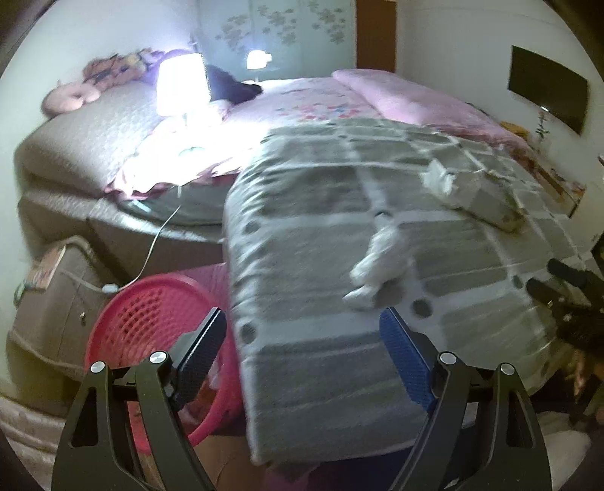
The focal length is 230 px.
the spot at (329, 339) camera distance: 14.0 cm.
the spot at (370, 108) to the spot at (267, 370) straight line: 117.9 cm.
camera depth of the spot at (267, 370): 12.7 cm.
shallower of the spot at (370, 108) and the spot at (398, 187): The spot at (398, 187).
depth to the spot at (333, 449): 9.5 cm.
